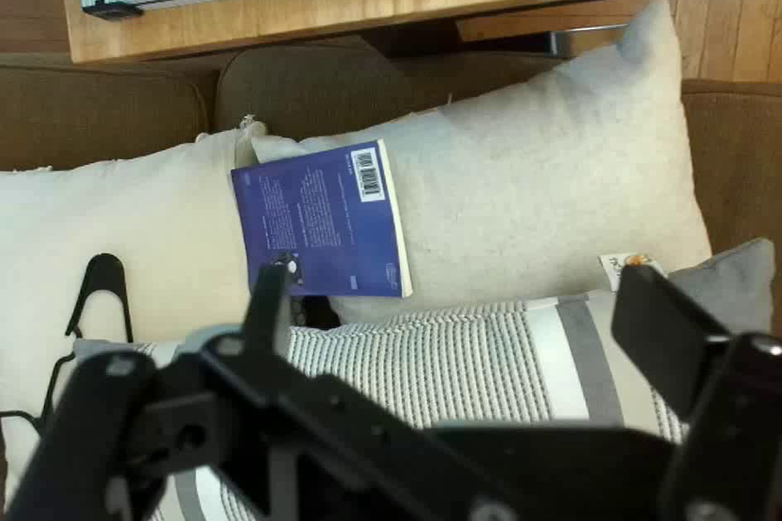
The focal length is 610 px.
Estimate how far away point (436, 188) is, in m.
0.599
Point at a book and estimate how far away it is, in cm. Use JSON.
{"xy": [315, 199], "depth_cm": 65.4}
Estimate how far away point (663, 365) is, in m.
0.137
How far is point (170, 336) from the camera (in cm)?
71.9
